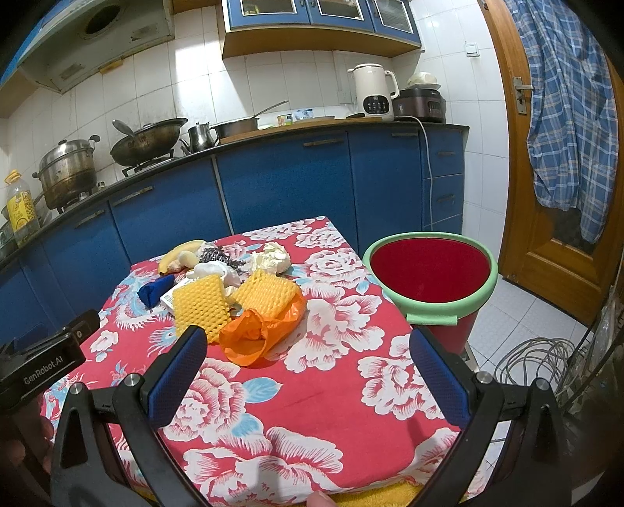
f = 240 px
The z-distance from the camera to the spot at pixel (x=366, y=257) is 415 millimetres.
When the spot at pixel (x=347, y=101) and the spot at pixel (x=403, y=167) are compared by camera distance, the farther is the spot at pixel (x=347, y=101).
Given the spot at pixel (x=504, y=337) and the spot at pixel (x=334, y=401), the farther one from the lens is the spot at pixel (x=504, y=337).
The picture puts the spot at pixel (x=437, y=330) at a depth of 309 millimetres.
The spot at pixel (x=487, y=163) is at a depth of 923 millimetres.
